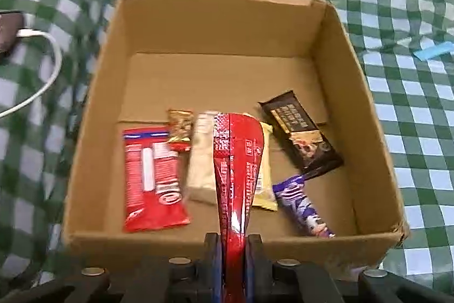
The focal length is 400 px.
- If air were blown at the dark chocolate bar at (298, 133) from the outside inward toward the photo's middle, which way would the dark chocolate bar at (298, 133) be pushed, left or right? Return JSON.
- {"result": "left"}
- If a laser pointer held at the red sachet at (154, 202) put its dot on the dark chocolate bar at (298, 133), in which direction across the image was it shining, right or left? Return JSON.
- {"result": "right"}
